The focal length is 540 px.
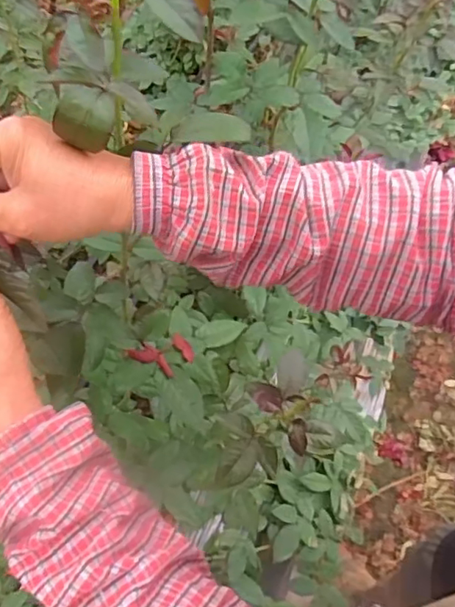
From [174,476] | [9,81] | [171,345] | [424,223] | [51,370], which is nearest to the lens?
[424,223]

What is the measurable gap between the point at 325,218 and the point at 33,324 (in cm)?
21.3

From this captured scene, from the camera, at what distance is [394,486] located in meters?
1.401

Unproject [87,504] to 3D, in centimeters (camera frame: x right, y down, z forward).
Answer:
(-7.9, 11.1, 30.6)

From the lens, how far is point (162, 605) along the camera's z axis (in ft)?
0.979

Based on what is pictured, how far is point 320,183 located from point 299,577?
2.924 ft

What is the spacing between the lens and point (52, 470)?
0.308 meters

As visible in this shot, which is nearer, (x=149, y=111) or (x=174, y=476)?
(x=149, y=111)

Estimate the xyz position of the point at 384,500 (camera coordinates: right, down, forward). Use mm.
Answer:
(368, 466, 1386)

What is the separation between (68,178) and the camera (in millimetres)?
322

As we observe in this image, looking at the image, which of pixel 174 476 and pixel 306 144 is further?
pixel 174 476

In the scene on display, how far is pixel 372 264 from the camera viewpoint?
358 mm

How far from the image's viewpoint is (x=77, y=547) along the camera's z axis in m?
0.305

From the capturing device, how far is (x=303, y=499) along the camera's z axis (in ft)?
3.467

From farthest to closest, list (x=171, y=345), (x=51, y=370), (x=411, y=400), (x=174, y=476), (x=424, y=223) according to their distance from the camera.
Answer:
(x=411, y=400) → (x=174, y=476) → (x=171, y=345) → (x=51, y=370) → (x=424, y=223)

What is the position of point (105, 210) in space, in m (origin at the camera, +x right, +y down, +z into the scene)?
(-0.076, -0.058, 0.328)

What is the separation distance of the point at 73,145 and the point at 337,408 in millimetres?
635

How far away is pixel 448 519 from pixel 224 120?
1287mm

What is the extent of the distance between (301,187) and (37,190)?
165mm

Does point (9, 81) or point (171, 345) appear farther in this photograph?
point (9, 81)

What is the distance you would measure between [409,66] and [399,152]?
70.3 cm

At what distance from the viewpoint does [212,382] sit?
0.602 m

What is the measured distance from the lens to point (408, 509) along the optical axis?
1377 millimetres
